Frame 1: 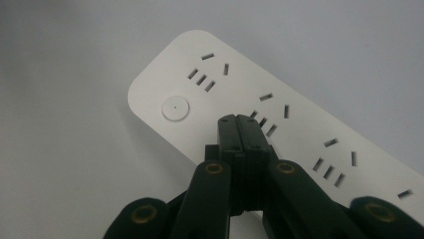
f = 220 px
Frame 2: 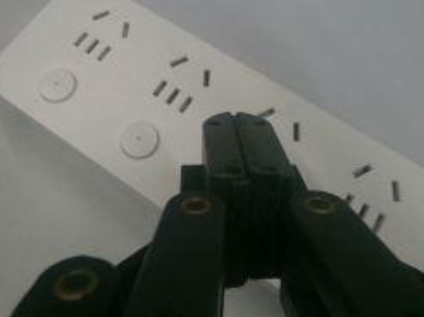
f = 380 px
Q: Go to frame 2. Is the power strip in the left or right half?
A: left
